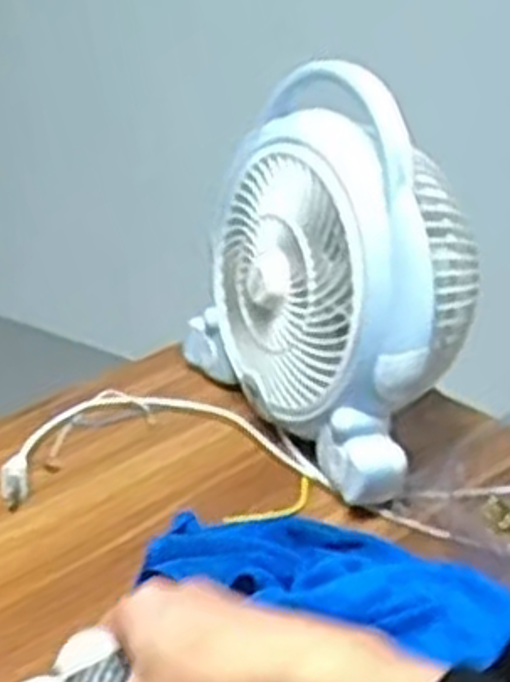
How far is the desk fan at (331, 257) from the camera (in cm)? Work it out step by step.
Opposite edges: (312, 61), (370, 505)
True size ~ 31.9 cm
Apparent size = sqrt((370 - 312)**2 + (505 - 61)**2) = 448 px
Focal length ~ 1180 px
Distance from the camera = focal length * true size / apparent size = 1180 * 31.9 / 448 = 84.0 cm
